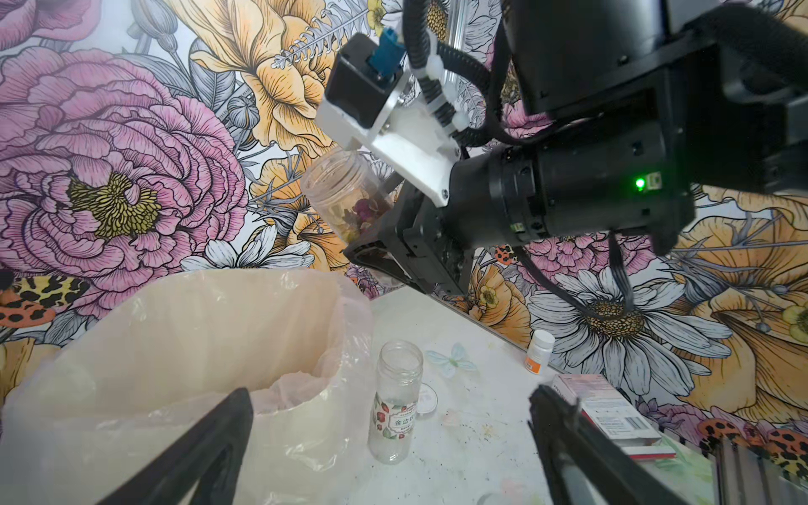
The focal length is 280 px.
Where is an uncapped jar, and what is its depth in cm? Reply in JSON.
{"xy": [339, 192], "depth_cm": 21.7}
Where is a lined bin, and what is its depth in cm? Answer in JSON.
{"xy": [175, 314], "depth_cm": 31.7}
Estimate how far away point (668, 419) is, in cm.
58.7
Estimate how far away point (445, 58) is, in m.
0.148
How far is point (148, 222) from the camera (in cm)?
44.9
